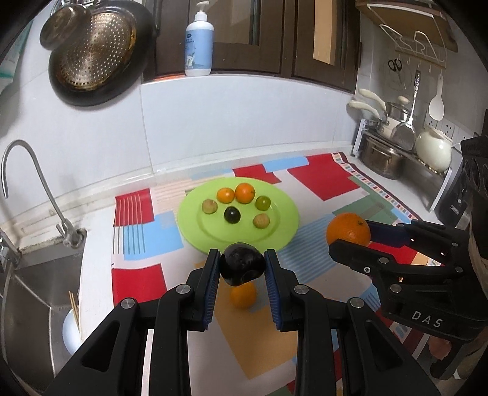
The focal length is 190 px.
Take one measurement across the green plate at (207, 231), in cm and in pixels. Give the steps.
Physical size ≈ 21.7 cm
Edge pixels: (177, 215), (298, 214)
Apparent size = √((298 − 177)² + (215 − 214)²) = 121 px
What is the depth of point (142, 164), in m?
0.365
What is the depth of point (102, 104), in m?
0.244
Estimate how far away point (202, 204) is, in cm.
35.4
